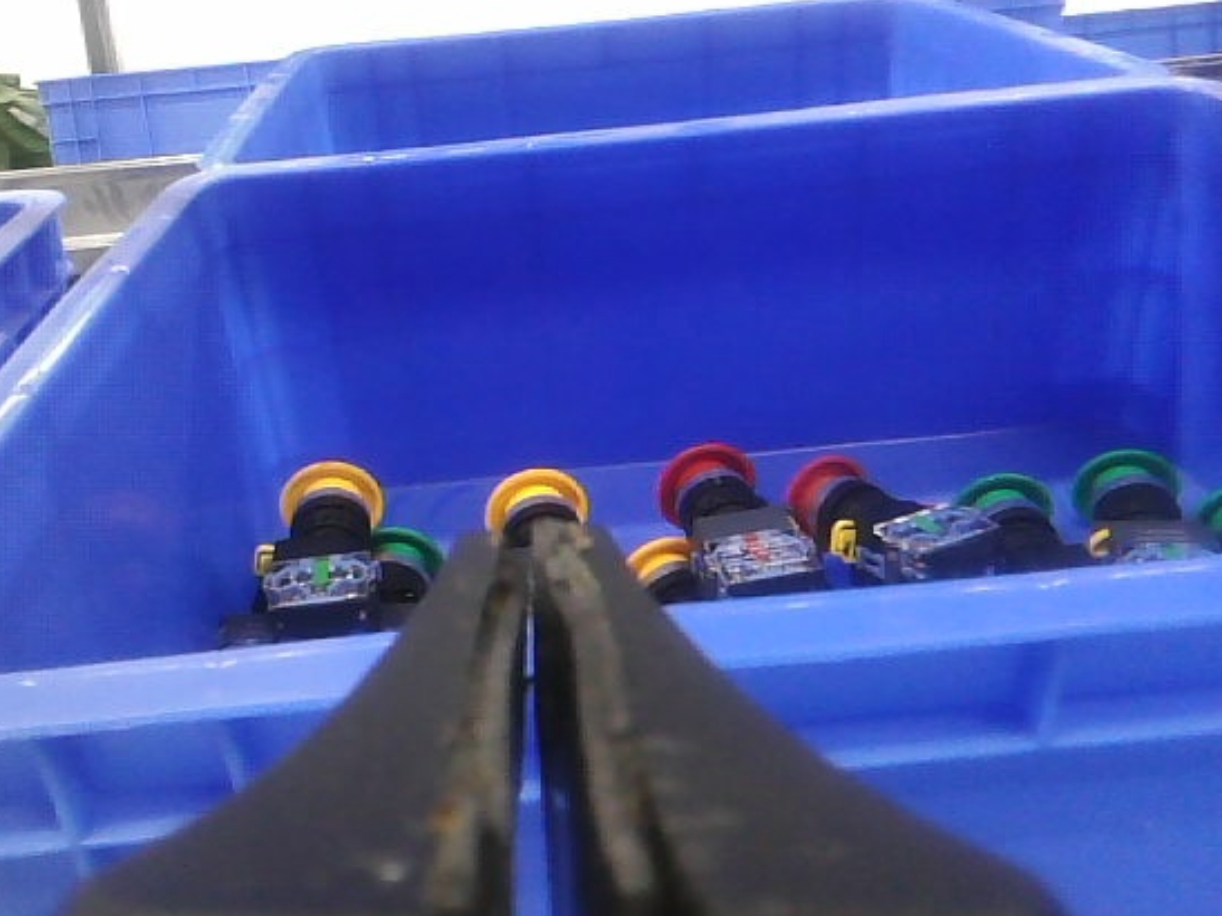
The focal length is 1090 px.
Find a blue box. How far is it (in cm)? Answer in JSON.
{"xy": [843, 52], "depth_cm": 76.3}
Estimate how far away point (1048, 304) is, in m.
0.49
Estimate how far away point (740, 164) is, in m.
0.46
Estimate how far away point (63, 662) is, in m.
0.28
